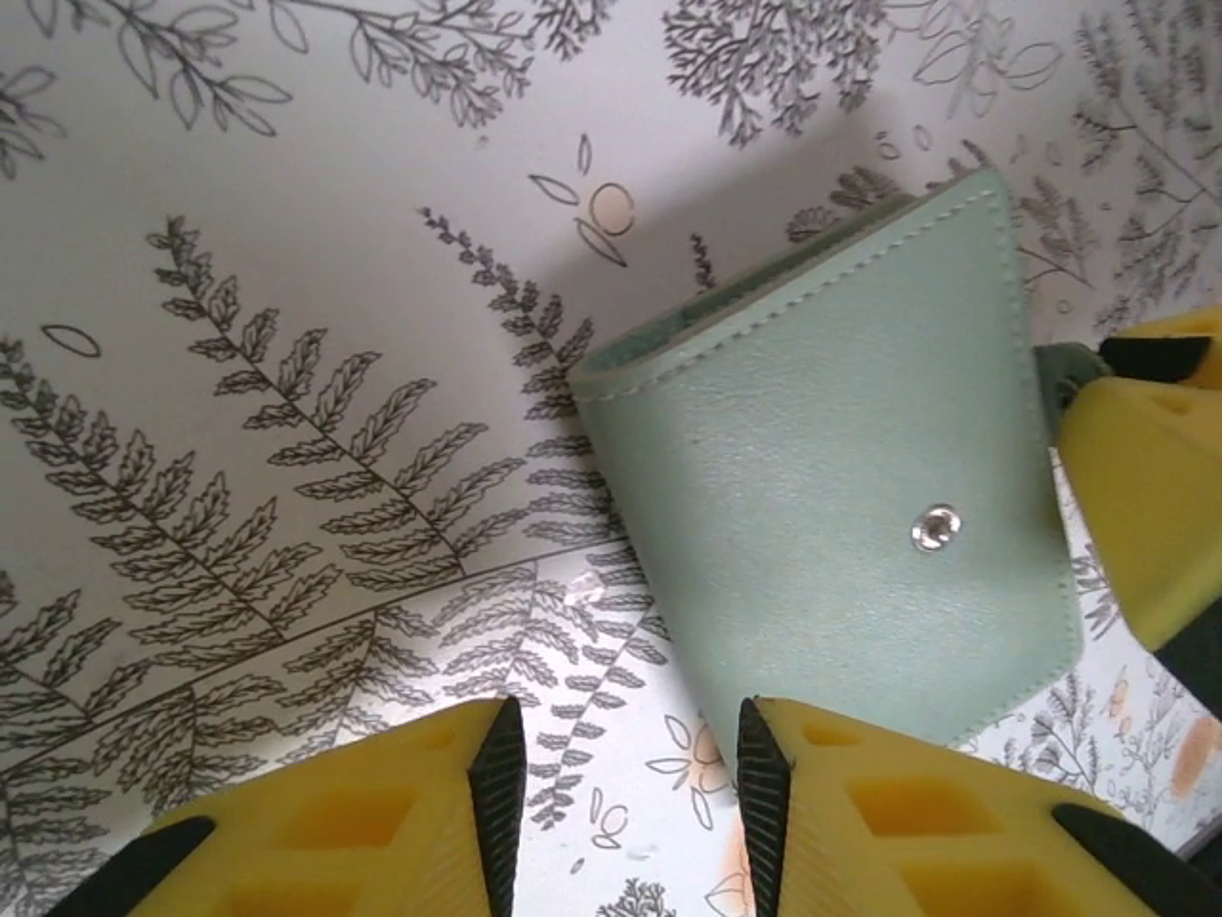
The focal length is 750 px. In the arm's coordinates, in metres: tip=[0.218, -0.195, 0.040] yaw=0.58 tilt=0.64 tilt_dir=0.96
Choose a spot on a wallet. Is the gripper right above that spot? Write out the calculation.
Wallet: at (821, 438)
Where the gripper would land: (530, 649)
Gap right in the picture ≈ 0.038 m
Gap up in the picture ≈ 0.032 m
Picture right, in the arm's axes = (cos(yaw), sin(yaw)) = (cos(0.58), sin(0.58)) = (0.836, 0.548)
Picture up, in the arm's axes = (-sin(yaw), cos(yaw)) = (-0.548, 0.836)
Move = gap right × picture right + gap up × picture up = 0.038 × (0.836, 0.548) + 0.032 × (-0.548, 0.836) = (0.014, 0.048) m
Goal = tip + move = (0.218, -0.195) + (0.014, 0.048) = (0.232, -0.147) m
Distance to move = √(0.014² + 0.048²) = 0.050 m
Lined up (within 0.02 m)? 0.050 ≥ 0.02, so no
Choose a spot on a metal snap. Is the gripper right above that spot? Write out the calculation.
Metal snap: at (940, 524)
Where the gripper would land: (530, 649)
Gap right in the picture ≈ 0.063 m
Gap up in the picture ≈ 0.015 m
Picture right, in the arm's axes = (cos(yaw), sin(yaw)) = (cos(0.58), sin(0.58)) = (0.836, 0.548)
Picture up, in the arm's axes = (-sin(yaw), cos(yaw)) = (-0.548, 0.836)
Move = gap right × picture right + gap up × picture up = 0.063 × (0.836, 0.548) + 0.015 × (-0.548, 0.836) = (0.044, 0.047) m
Goal = tip + move = (0.218, -0.195) + (0.044, 0.047) = (0.262, -0.148) m
Distance to move = √(0.044² + 0.047²) = 0.064 m
Lined up (within 0.02 m)? 0.064 ≥ 0.02, so no
